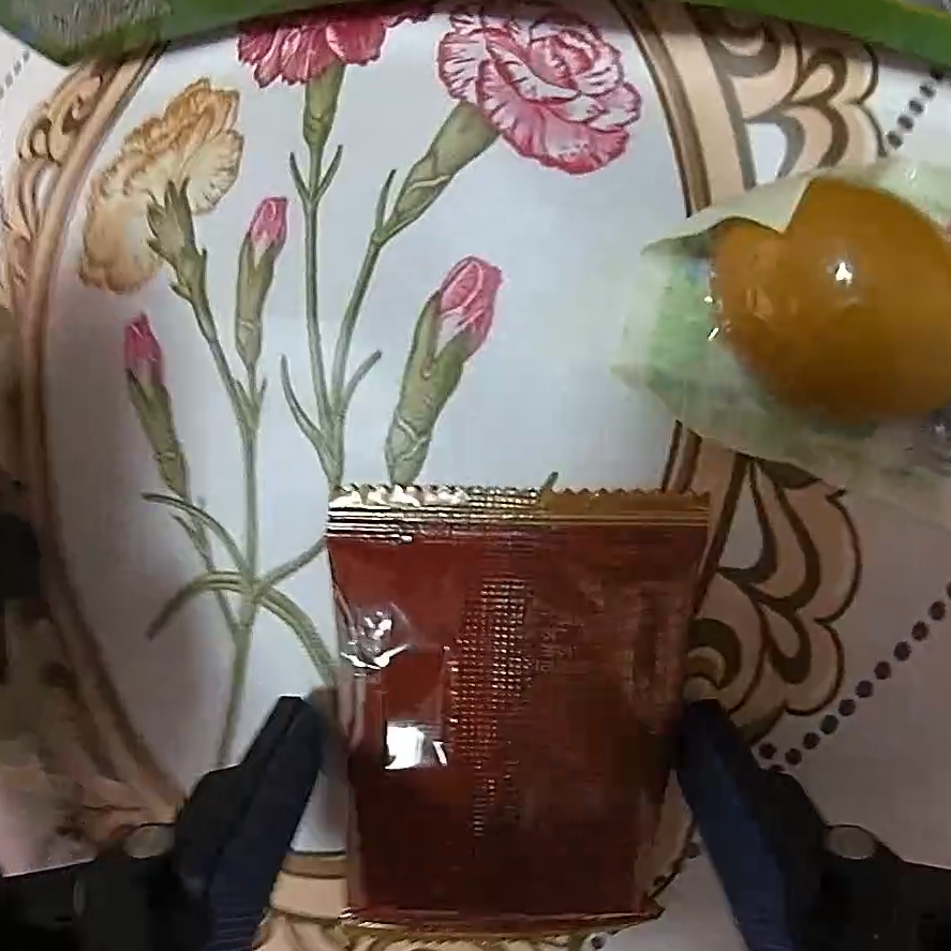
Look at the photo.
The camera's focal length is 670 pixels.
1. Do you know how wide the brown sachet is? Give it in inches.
2.0
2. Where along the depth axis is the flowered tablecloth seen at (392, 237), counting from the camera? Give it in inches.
3.8
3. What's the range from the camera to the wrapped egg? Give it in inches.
2.8
